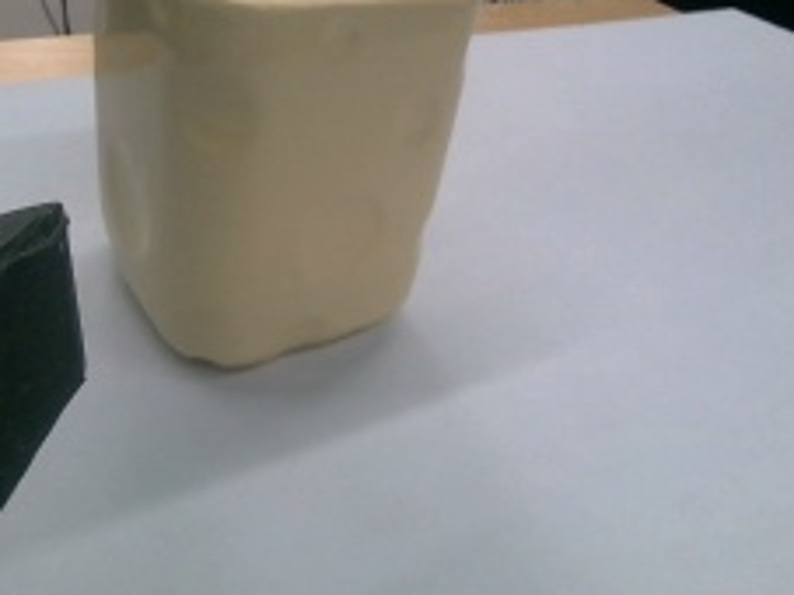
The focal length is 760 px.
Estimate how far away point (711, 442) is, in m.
0.23
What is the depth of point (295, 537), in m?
0.18
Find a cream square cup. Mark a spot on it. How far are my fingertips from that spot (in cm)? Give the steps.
Where the fingertips would meet: at (441, 234), depth ≈ 11.2 cm
Cream square cup: at (285, 50), depth ≈ 16.2 cm
Ahead = object depth - fingertip depth = 16.2 - 11.2 = 5.0 cm
Right of the fingertips ≈ -2.9 cm
Down from the fingertips ≈ -3.8 cm
Straight-line distance = sqrt(ahead^2 + right^2 + down^2) = sqrt(5.0^2 + (-2.9)^2 + (-3.8)^2) = 6.9 cm
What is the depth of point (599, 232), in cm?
31.9
